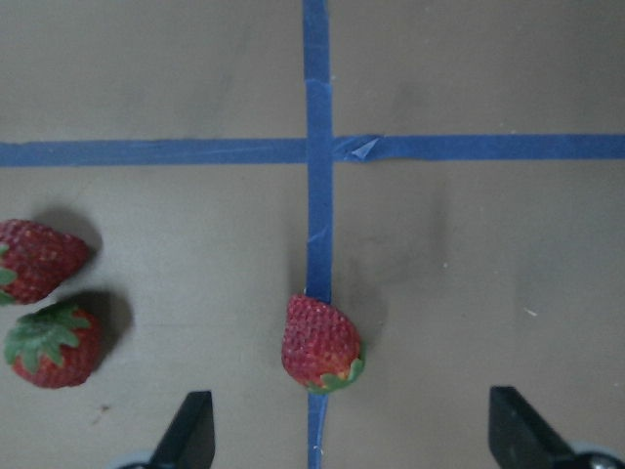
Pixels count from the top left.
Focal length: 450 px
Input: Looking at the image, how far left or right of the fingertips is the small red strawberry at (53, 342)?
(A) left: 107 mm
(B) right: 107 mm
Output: (A) left: 107 mm
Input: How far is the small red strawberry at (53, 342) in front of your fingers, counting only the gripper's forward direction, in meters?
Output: 0.006 m
